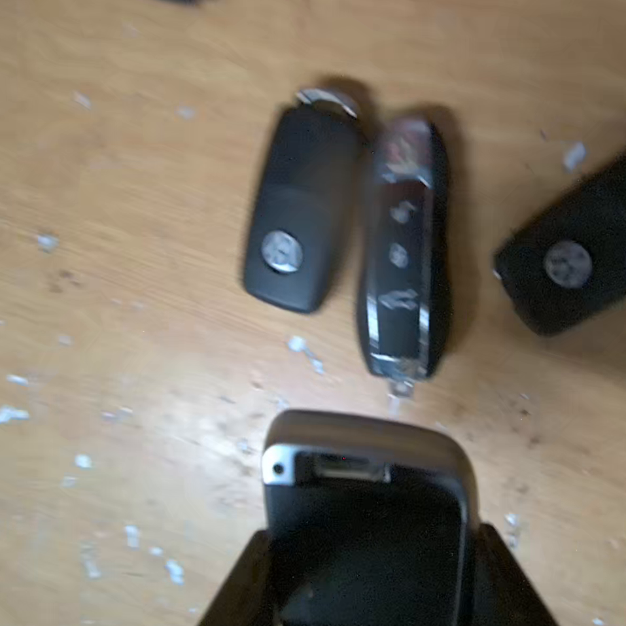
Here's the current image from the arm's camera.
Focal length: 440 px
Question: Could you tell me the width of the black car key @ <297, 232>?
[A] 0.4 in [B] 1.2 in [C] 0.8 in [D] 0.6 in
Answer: [B]

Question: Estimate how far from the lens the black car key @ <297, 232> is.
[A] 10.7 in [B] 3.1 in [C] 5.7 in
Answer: [C]

